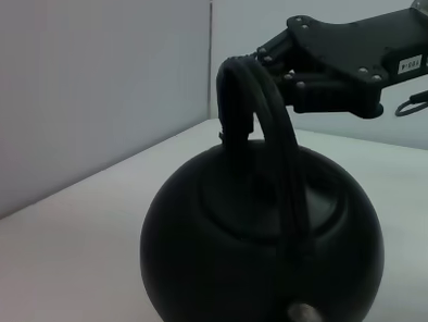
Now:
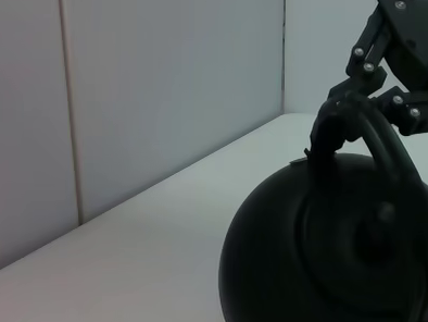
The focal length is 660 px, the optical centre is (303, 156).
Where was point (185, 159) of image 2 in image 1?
[103, 161]
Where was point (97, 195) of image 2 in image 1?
[5, 196]
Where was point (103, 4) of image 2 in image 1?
[14, 0]
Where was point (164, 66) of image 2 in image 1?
[81, 66]
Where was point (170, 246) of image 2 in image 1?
[79, 247]
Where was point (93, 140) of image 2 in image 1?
[2, 139]
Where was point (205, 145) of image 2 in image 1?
[125, 147]
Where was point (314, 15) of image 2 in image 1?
[241, 21]
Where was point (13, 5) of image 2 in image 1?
out of view
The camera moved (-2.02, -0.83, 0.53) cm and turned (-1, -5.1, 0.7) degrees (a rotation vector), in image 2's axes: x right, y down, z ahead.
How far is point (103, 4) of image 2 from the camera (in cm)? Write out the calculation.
Match in image 1: (14, 0)
Lens distortion: too large to triangulate
Estimated depth ≈ 54.8 cm
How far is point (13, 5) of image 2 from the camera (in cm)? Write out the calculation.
Match in image 1: out of view, so can't triangulate
Estimated depth ≈ 46.7 cm
